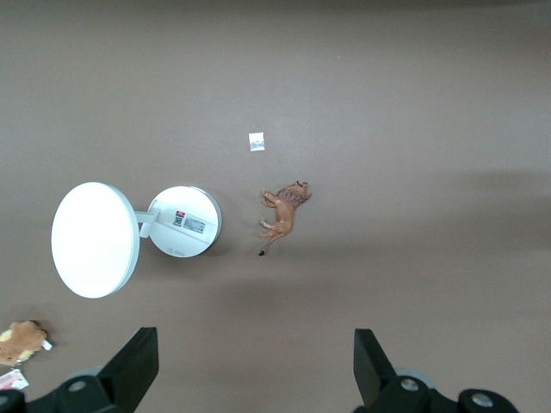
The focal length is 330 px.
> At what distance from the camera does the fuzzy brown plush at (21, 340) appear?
564 millimetres
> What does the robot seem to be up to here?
Possibly getting ready to pick something up
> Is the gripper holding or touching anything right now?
The gripper's jaws are open and don't appear to be holding anything.
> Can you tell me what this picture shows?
A robot gripper's open black jaws are over a plain grey-brown surface with a brown animal figurine, a white object made of two round parts, a small white square tag and a fuzzy brown plush at the left edge.
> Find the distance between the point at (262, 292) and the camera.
587 millimetres
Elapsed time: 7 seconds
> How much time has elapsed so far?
7 seconds
